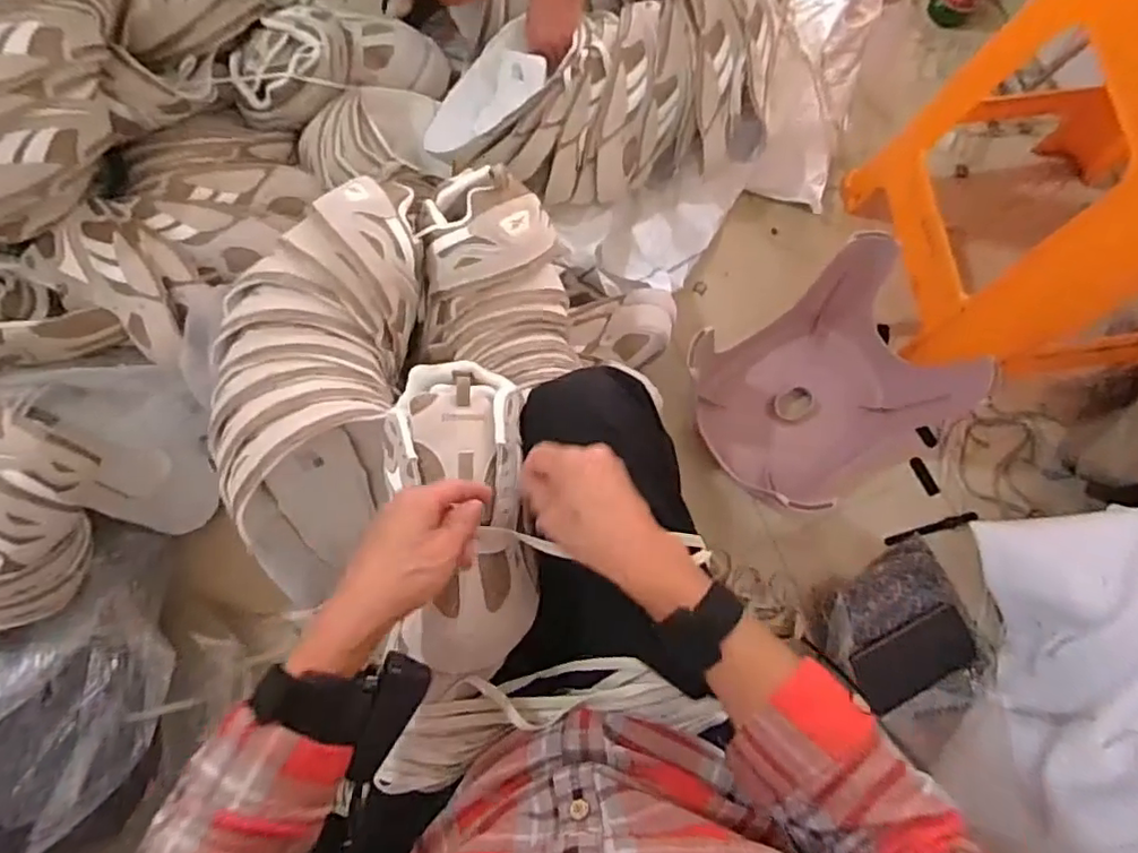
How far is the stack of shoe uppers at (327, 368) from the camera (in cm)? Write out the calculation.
Opposite edges: (367, 178), (290, 600)
True size ≈ 40.8 cm
Size in pixels = √((367 - 290)² + (600 - 178)²) = 429 px
Focal length ≈ 660 px
Distance from the camera = focal length · true size / size in pixels = 660 · 40.8 / 429 = 62.8 cm
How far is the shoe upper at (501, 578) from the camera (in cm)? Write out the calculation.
Opposite edges: (450, 362), (468, 676)
True size ≈ 24.8 cm
Size in pixels = √((468 - 450)² + (676 - 362)²) = 315 px
Distance from the camera = focal length · true size / size in pixels = 660 · 24.8 / 315 = 52.0 cm
